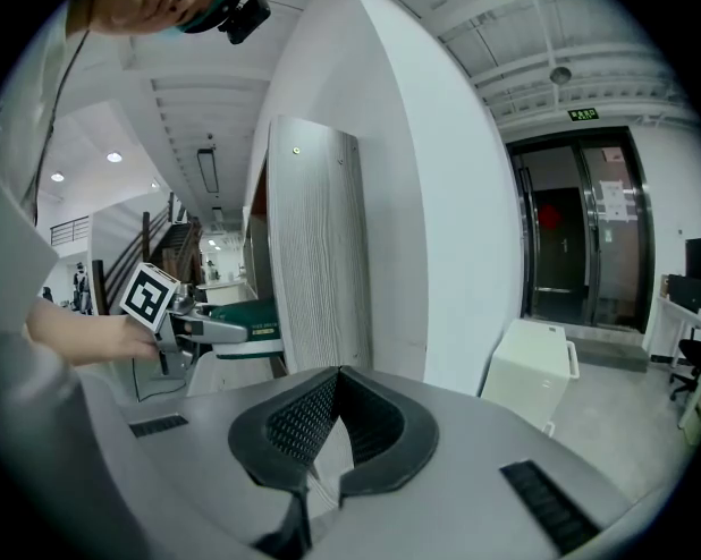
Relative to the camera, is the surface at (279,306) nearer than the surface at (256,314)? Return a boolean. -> True
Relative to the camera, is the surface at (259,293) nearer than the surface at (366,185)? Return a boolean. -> False
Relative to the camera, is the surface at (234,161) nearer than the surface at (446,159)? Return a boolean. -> False
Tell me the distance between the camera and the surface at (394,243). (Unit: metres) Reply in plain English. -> Maybe 0.202 m.
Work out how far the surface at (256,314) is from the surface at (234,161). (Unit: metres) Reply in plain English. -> Around 3.105 m, point to point.
